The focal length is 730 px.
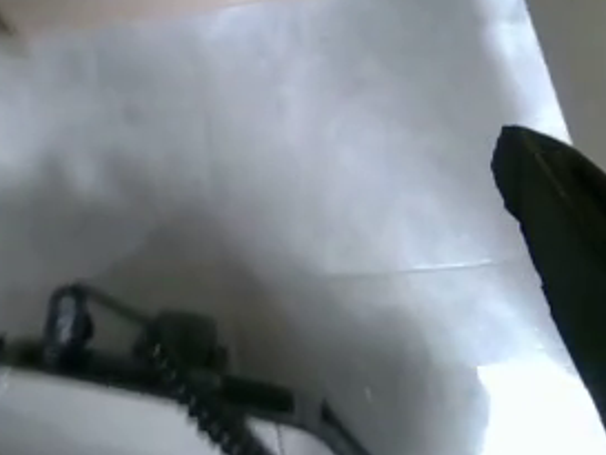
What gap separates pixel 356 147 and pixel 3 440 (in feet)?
1.31

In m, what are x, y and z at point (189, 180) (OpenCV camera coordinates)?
(-0.112, -0.046, 0.699)

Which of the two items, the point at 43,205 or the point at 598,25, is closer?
the point at 598,25

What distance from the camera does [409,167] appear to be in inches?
27.40

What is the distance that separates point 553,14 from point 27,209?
19.78 inches

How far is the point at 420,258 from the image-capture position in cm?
70.4

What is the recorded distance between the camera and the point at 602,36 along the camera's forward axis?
468 millimetres

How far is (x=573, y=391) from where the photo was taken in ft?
2.35

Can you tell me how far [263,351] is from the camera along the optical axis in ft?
2.36

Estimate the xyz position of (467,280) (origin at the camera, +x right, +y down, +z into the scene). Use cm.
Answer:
(14.5, 4.7, 70.5)

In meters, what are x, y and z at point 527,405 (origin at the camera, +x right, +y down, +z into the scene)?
(0.197, 0.159, 0.715)

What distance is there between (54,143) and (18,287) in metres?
0.15

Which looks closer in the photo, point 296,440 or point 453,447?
point 296,440

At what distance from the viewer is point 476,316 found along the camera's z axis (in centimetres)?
70.8

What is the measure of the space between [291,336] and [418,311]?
120 millimetres

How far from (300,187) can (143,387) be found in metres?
0.28

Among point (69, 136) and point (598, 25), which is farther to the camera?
point (69, 136)

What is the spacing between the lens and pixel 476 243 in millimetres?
702

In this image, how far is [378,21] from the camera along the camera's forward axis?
2.228 feet

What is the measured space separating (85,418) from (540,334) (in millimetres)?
424

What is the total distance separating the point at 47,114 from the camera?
689mm
